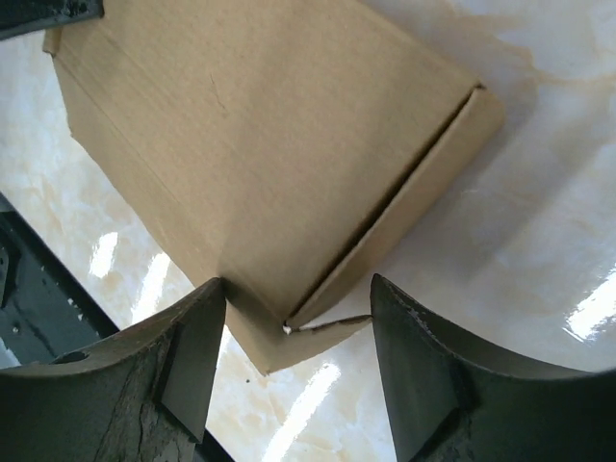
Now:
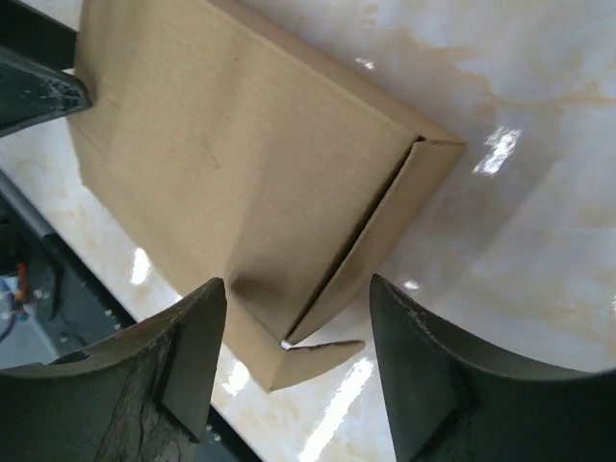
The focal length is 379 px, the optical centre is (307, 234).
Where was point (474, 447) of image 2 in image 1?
on the gripper
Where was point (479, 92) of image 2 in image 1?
[519, 66]
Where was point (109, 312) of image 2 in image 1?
[70, 301]
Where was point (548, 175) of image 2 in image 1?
[590, 159]
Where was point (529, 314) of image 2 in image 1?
[557, 311]
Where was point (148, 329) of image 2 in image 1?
on the gripper
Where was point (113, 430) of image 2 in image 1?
on the gripper
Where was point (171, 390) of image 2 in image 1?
on the gripper
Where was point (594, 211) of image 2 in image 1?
out of view
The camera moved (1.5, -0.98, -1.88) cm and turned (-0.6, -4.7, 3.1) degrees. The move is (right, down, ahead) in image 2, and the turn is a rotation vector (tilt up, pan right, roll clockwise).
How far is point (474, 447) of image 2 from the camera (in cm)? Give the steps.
Match in image 1: it moves with the camera, so can't triangulate
Estimated depth ≈ 6.3 cm
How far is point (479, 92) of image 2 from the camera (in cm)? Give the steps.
Match in image 1: (519, 66)
Lens distortion: small
Without the rotation = (519, 66) rotated by (0.6, 4.7, -3.1) degrees = (553, 40)
Parallax in x = 553 - 479 = 74 px
Pixels from centre = 553 - 307 = 246 px
Depth = (focal length * move right - pixels from centre * move ahead) / parallax = (379 * 1.5 - 246 * (-1.88)) / 74 = (568.5 - (-462.48)) / 74 = 1030.98 / 74 = 13.9 cm
